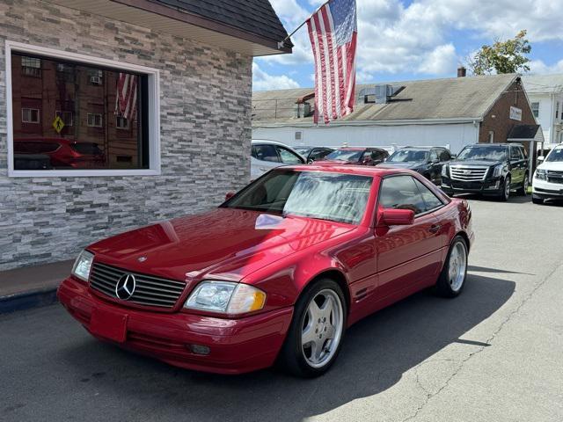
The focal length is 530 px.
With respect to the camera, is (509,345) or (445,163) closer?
(509,345)

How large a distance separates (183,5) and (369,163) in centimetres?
1179

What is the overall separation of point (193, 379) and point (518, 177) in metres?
16.8

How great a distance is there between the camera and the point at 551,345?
4422 millimetres

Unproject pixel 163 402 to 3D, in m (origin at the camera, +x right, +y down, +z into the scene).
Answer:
(-0.73, 1.19, 3.29)

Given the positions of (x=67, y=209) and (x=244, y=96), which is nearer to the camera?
(x=67, y=209)

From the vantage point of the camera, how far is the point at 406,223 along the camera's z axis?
4301mm

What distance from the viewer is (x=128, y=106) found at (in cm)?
773

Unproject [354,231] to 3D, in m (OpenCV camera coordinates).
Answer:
(0.58, 0.16, 4.18)

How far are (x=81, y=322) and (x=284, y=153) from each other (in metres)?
9.04

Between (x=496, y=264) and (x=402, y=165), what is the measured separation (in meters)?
9.93

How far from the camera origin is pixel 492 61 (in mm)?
46469

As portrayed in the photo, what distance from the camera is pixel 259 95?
4047 cm

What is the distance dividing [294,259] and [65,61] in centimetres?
481

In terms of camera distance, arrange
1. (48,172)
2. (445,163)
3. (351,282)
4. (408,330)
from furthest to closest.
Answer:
1. (445,163)
2. (48,172)
3. (408,330)
4. (351,282)

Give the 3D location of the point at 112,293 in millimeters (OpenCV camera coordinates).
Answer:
(-1129, 548, 3535)

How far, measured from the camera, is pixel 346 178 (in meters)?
4.80

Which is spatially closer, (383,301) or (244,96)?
(383,301)

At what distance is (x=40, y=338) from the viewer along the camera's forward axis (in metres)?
4.39

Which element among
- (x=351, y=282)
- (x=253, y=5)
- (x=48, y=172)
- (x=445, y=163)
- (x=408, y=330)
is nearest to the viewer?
(x=351, y=282)

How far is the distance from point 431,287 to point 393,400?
2483 mm

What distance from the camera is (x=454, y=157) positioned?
20094mm

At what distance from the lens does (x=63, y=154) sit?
6.86 m
